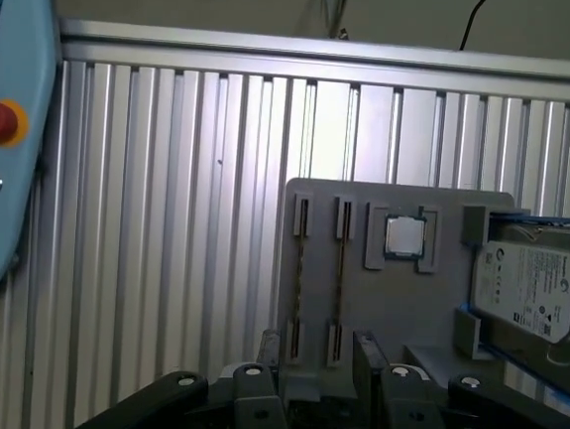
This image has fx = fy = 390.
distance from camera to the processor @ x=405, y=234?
Its depth is about 33.7 cm.
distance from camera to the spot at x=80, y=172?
Its depth is about 35.4 cm.
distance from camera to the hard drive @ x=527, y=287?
Its depth is about 27.0 cm.
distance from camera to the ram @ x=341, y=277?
Its depth is about 34.6 cm.
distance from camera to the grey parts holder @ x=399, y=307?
Its depth is about 34.9 cm.
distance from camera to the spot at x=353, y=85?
Its depth is about 35.5 cm.
